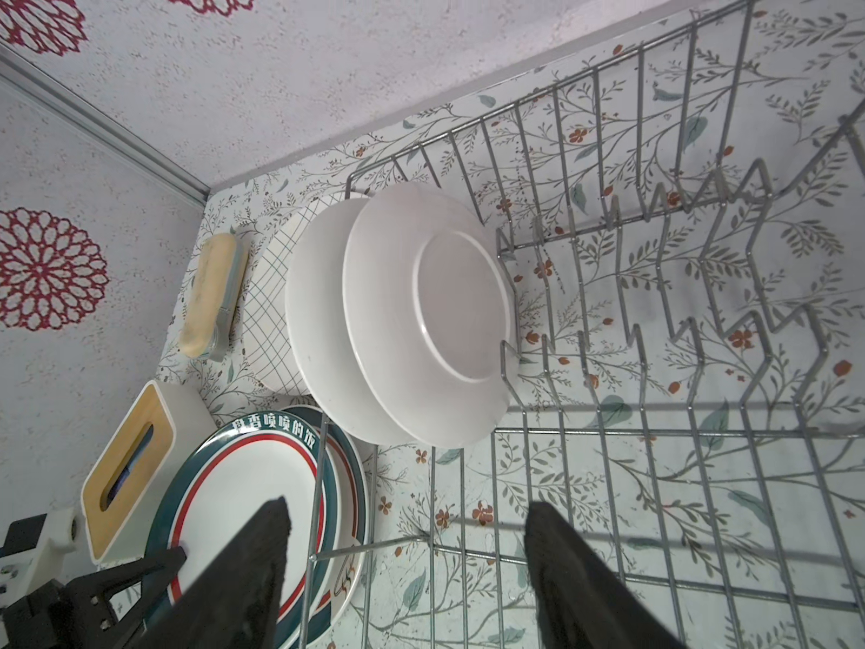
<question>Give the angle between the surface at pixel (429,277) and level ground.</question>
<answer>71 deg.</answer>
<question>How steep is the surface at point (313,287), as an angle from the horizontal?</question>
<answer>41 deg.</answer>
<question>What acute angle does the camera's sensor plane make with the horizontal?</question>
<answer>32 deg.</answer>
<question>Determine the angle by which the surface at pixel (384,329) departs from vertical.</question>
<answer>39 deg.</answer>
